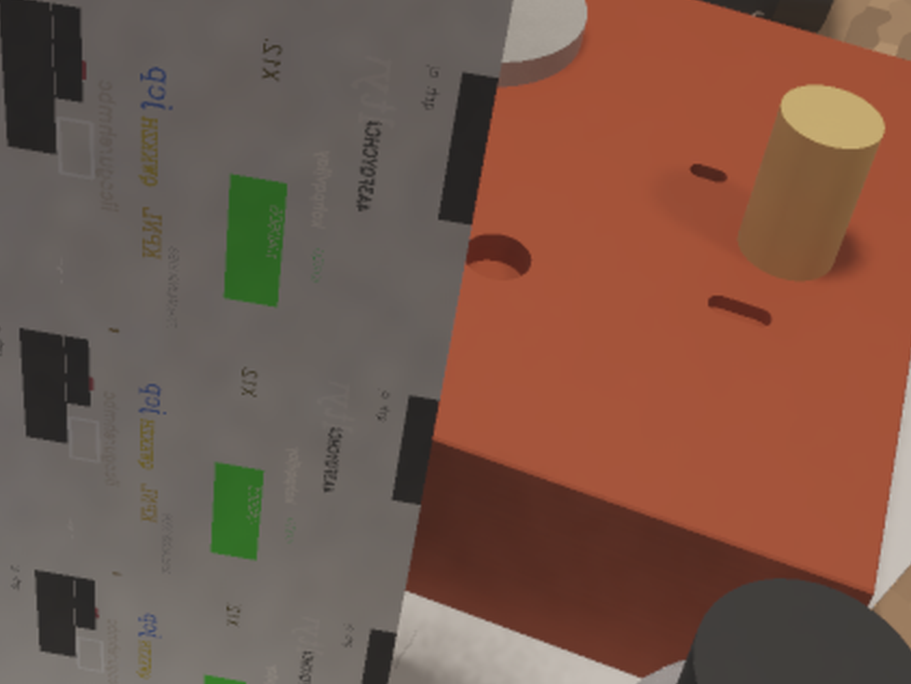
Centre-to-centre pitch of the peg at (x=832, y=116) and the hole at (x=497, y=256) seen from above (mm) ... 63
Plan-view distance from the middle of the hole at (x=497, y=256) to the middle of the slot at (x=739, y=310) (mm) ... 50
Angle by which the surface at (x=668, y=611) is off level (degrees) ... 90
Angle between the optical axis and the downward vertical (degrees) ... 45
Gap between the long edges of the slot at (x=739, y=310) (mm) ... 6
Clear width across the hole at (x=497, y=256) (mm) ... 14
